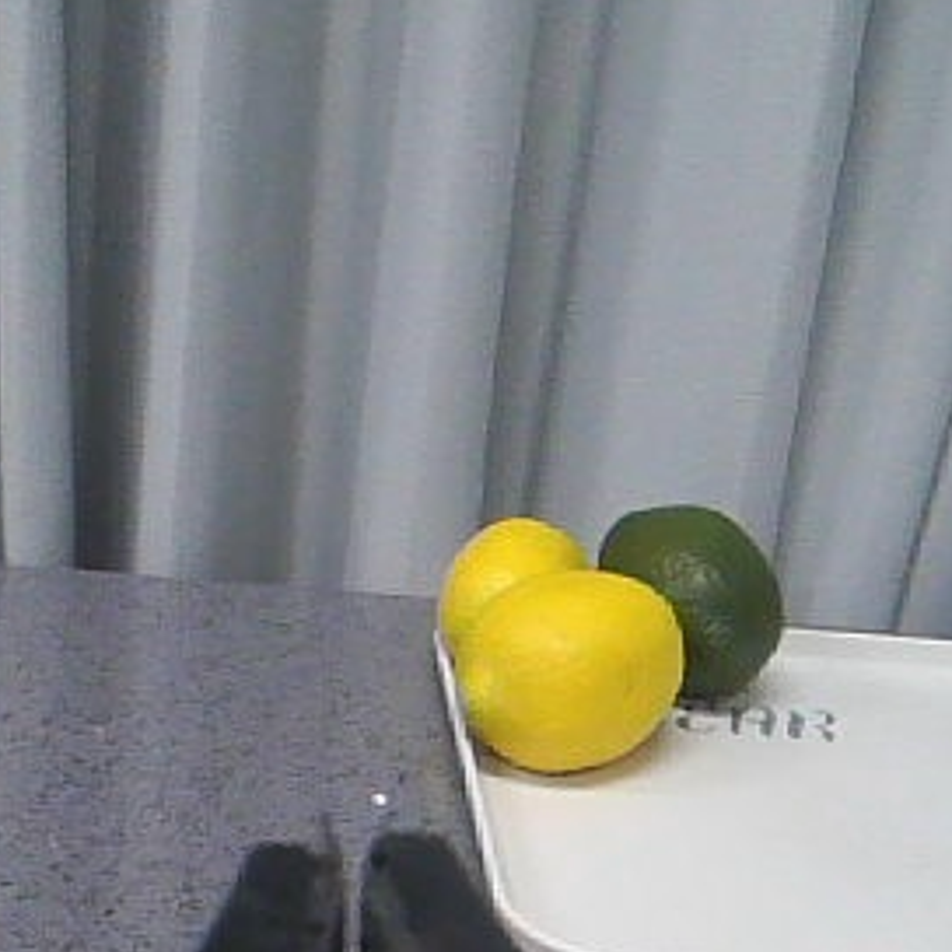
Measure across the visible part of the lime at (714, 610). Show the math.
Real size ~ 7.2 cm
Edge pixels: (649, 508), (755, 673)
Size in pixels = sqrt((755 - 649)**2 + (673 - 508)**2) = 196 px
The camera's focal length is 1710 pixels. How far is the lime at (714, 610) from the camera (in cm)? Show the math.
Depth = focal length * real size / size in pixels = 1710 * 7.2 / 196 = 62.8 cm
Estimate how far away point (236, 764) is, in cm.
55.5
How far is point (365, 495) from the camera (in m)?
0.743
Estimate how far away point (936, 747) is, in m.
0.612
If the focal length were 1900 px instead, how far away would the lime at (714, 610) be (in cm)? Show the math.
Depth = focal length * real size / size in pixels = 1900 * 7.2 / 196 = 69.8 cm
